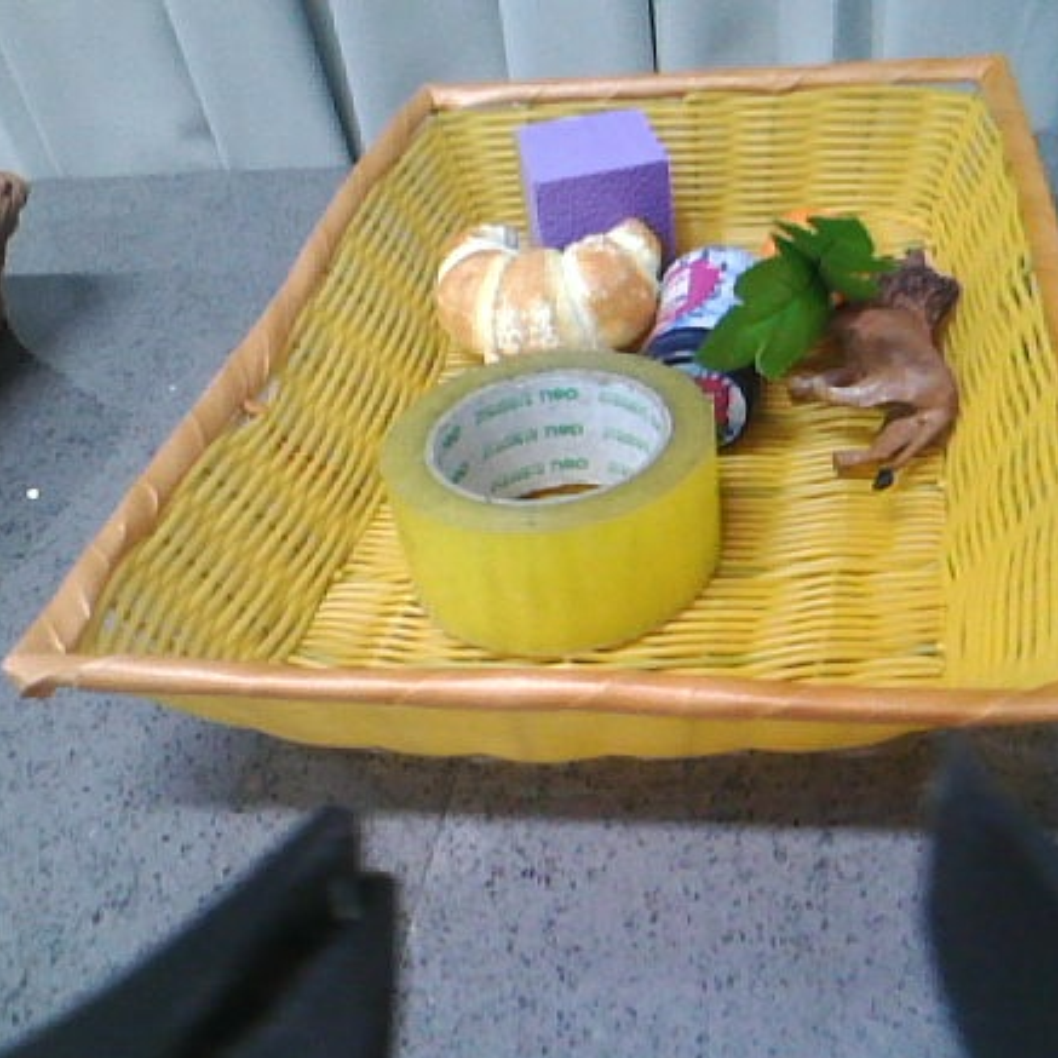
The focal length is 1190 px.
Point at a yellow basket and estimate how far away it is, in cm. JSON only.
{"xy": [962, 594], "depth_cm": 37.4}
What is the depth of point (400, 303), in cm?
52.3
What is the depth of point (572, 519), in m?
0.357
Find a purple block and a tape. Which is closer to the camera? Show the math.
Purple block: pixel (596, 170), depth ≈ 50.4 cm
Tape: pixel (553, 478), depth ≈ 45.3 cm
Comparison: 45.3 < 50.4
Answer: tape
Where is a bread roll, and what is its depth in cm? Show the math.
Location: (509, 296)
Opposite edges: (436, 295), (656, 284)
Span in the image = √((656 − 436)² + (295 − 284)²) = 220 px
Real span ≈ 9.4 cm
Depth = focal length × real span / span in the image = 1190 × 9.4 / 220 = 50.8 cm
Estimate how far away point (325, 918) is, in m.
0.098
